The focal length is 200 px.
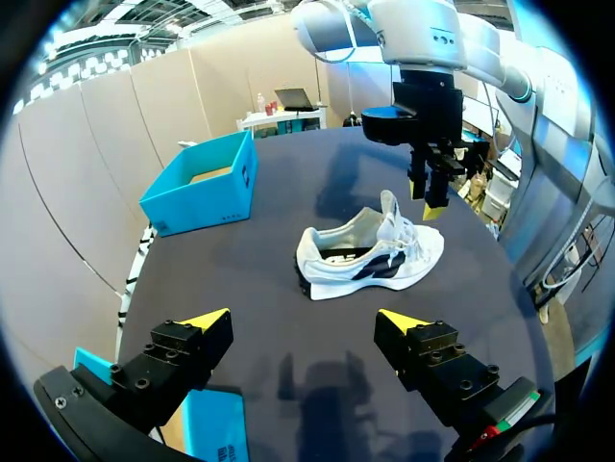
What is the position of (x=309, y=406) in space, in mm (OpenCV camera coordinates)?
(6, 246, 217)

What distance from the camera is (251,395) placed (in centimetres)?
23.2

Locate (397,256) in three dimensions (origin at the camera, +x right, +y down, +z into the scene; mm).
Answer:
(147, 33, 302)

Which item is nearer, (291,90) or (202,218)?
(202,218)

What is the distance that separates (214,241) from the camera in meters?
0.473

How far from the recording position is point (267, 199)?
566 mm

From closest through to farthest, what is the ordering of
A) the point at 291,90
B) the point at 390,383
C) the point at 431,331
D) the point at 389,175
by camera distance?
the point at 431,331, the point at 390,383, the point at 389,175, the point at 291,90

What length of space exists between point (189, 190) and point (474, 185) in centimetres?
233.0

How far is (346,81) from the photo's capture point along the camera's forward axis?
67.95 inches

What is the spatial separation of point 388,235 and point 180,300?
42.2 centimetres

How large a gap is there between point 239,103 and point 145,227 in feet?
5.949

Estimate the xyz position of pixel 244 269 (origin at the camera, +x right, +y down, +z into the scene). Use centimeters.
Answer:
(-12.7, 6.9, 40.6)

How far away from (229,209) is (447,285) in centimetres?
52.3

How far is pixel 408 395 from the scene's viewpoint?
0.667ft

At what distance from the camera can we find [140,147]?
1.562 metres

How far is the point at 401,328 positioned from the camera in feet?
0.252

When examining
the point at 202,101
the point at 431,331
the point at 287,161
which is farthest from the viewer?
the point at 202,101

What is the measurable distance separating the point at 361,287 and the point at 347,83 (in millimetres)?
2277

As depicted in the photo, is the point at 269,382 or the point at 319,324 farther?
the point at 319,324

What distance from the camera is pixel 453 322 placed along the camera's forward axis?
0.266 m

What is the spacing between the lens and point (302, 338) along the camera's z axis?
0.974 ft

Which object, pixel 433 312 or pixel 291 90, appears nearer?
pixel 433 312

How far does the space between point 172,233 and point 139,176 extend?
6.280 ft
